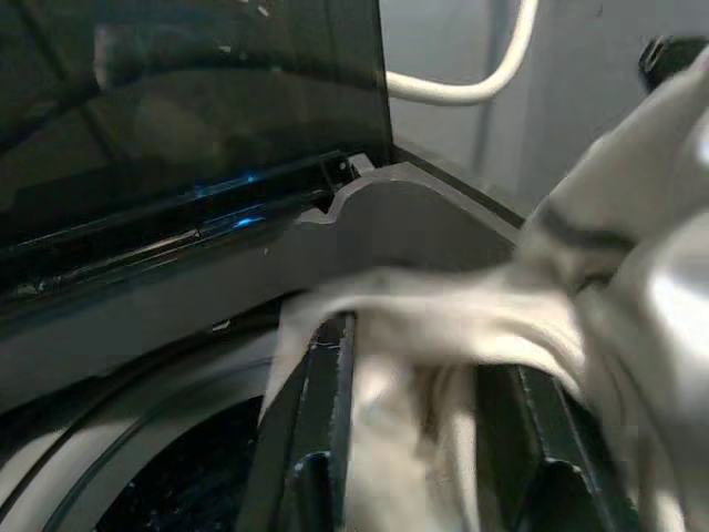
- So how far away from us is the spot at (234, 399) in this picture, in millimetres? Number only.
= 440
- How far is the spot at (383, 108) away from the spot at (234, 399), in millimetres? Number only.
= 304
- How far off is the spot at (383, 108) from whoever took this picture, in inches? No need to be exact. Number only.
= 14
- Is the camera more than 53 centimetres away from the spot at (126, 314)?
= no
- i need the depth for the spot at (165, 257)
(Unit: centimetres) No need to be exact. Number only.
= 30
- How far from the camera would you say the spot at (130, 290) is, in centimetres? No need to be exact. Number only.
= 29
